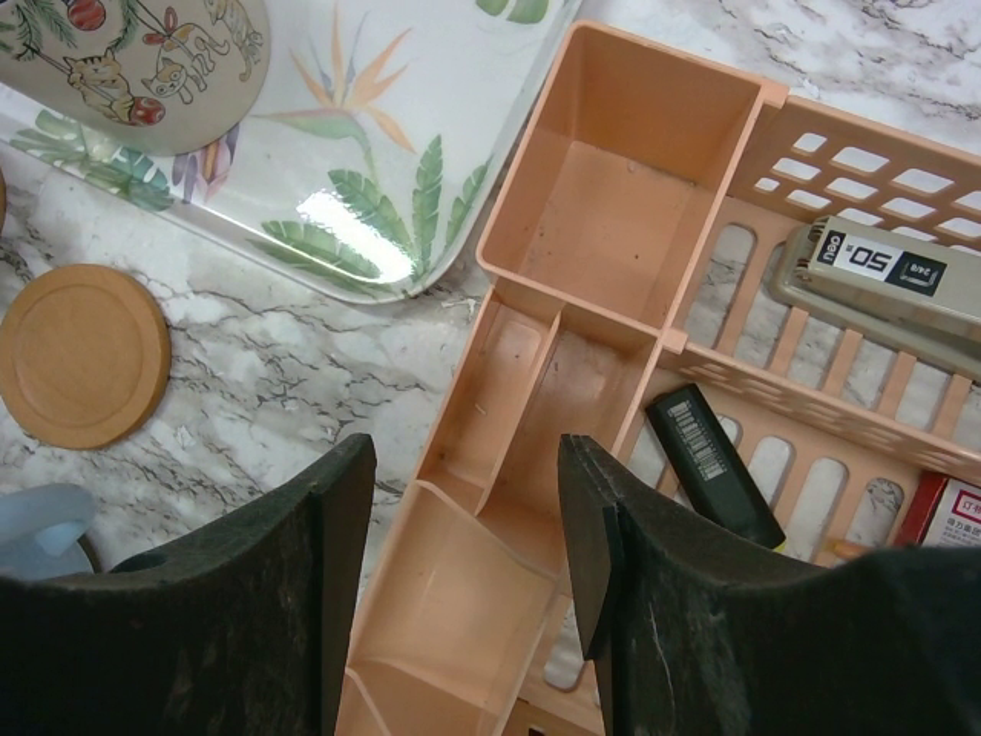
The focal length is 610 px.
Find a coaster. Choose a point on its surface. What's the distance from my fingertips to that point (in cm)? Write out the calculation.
Where the fingertips would meet: at (465, 445), depth ≈ 14.9 cm
Coaster: at (83, 333), depth ≈ 28.9 cm
Forward = object depth − fingertip depth = 28.9 − 14.9 = 14.0 cm
Right of the fingertips ≈ -19.2 cm
Down from the fingertips ≈ -3.6 cm
Straight-line distance = √(forward² + right² + down²) = √(14.0² + (-19.2)² + (-3.6)²) = 24.0 cm
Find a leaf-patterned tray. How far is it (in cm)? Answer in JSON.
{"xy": [365, 157], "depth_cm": 27.9}
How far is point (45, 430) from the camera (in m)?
0.29
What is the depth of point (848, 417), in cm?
18.9
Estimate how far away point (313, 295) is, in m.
0.28
